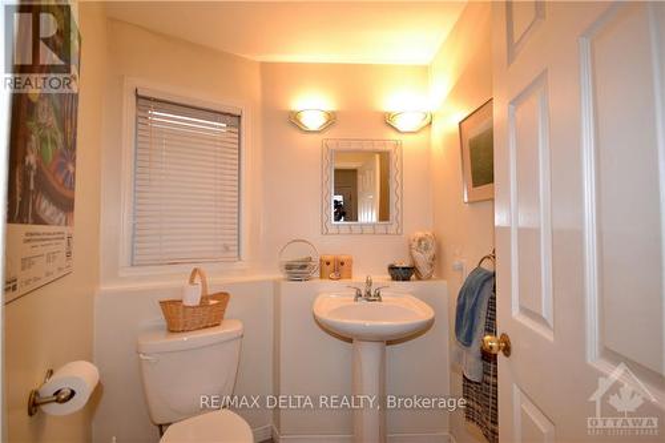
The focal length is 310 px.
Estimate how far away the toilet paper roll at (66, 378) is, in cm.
79.6
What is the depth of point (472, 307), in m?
1.28
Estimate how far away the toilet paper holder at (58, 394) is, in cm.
75.9
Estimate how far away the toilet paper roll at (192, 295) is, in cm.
148.2
